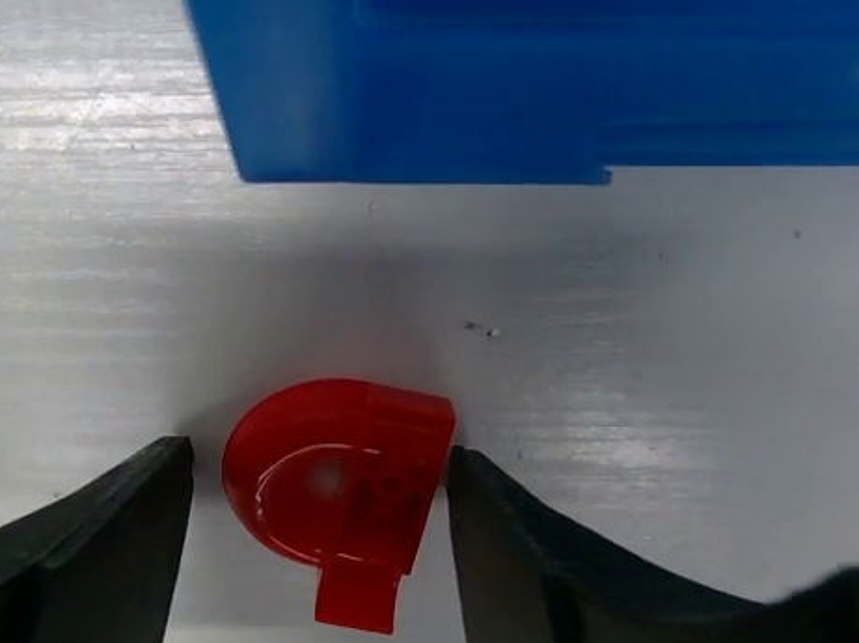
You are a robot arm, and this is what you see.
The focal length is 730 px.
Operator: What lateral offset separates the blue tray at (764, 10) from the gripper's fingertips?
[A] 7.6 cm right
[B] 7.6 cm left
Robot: A
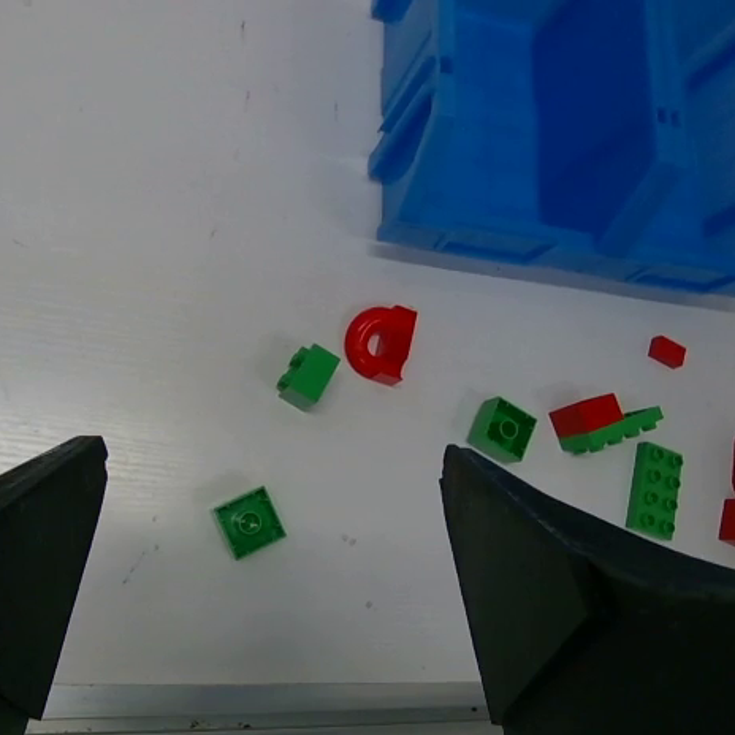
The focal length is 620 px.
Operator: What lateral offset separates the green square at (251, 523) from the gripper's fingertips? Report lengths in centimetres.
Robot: 2.0 cm left.
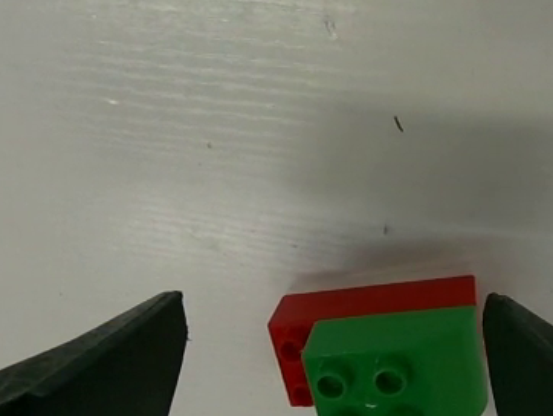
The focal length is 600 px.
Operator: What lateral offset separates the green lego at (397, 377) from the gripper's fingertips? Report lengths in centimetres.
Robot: 1.7 cm right.
